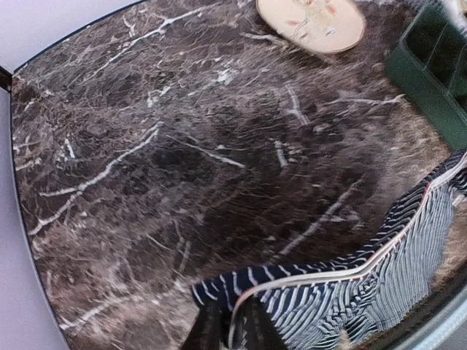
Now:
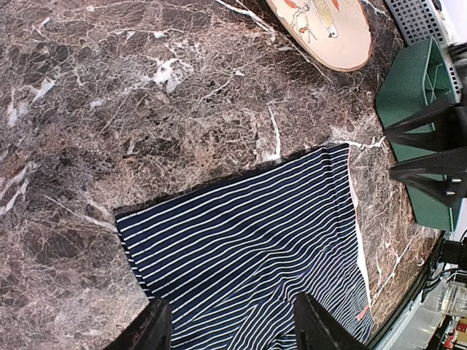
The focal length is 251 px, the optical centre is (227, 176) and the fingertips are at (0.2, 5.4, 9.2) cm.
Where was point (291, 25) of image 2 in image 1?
[293, 35]
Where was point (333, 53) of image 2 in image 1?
[329, 43]
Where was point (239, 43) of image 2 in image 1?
[262, 54]
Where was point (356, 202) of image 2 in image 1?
[374, 142]
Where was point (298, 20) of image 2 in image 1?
[299, 31]
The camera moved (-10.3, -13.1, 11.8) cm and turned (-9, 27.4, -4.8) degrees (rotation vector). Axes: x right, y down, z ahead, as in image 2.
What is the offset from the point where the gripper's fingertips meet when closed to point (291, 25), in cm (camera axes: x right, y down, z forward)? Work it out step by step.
Match in image 1: (293, 35)
Lens distortion: too large to triangulate
Estimated depth ≈ 21.7 cm
Right of the camera ≈ 6.5 cm
Down from the camera ≈ -15.3 cm
From the fingertips = (right, down, depth) - fingertips = (6.5, -15.3, 21.7) - (0.2, 5.4, 9.2) = (6.3, -20.7, 12.5) cm
Between the fingers? no
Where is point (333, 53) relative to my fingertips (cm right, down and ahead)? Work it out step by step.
Match in image 1: (329, 43)
Lens distortion: too large to triangulate
Estimated depth ≈ 24.2 cm
Right of the camera ≈ 11.9 cm
Down from the camera ≈ -13.8 cm
From the fingertips = (right, down, depth) - fingertips = (11.9, -13.8, 24.2) - (0.2, 5.4, 9.2) = (11.7, -19.2, 15.0) cm
Between the fingers? no
